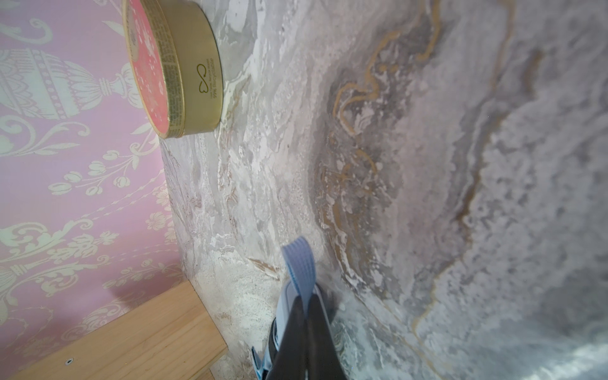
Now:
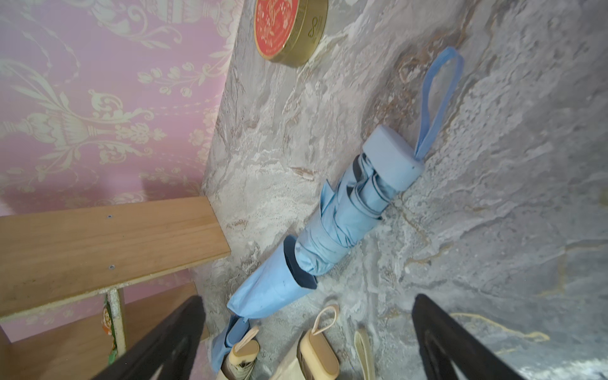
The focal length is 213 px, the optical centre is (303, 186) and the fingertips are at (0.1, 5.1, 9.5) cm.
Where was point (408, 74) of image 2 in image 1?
[354, 120]
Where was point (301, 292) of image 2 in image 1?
out of view
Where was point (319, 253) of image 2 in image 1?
out of view
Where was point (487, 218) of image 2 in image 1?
out of view
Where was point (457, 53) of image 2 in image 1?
[433, 65]
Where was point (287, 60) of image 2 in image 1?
[190, 130]
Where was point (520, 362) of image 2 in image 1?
out of view
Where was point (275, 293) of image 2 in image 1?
out of view
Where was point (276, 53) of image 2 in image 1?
[167, 129]
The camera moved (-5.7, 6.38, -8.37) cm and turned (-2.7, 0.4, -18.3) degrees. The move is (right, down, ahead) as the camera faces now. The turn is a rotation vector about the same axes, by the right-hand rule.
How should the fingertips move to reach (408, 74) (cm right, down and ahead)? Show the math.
Same point in image 1: (354, 120)
Lens distortion: small, but non-square pixels can throw off triangulation
Depth by eye ~ 17.7 cm
Right of the camera ~ 8.7 cm
Down from the camera ~ -8.7 cm
Offset = (right, down, depth) - fingertips = (8.7, -8.7, 17.7) - (0.1, 5.1, 9.5) = (8.6, -13.8, 8.2) cm
Is that point where the fingertips would close? no
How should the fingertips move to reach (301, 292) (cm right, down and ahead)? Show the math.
Same point in image 1: out of view, so can't triangulate
Depth by eye ~ 26.8 cm
Right of the camera ~ -0.2 cm
Down from the camera ~ 12.4 cm
Offset = (right, down, depth) - fingertips = (-0.2, 12.4, 26.8) - (0.1, 5.1, 9.5) = (-0.3, 7.3, 17.3) cm
Is that point where the fingertips would close? no
